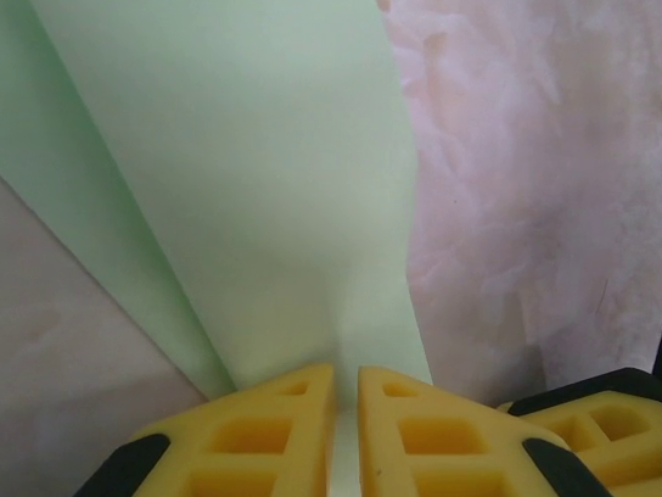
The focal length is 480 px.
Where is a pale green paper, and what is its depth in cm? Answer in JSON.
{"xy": [24, 116], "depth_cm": 6.6}
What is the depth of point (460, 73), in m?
0.12
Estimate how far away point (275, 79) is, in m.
0.09
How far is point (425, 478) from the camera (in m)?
0.06
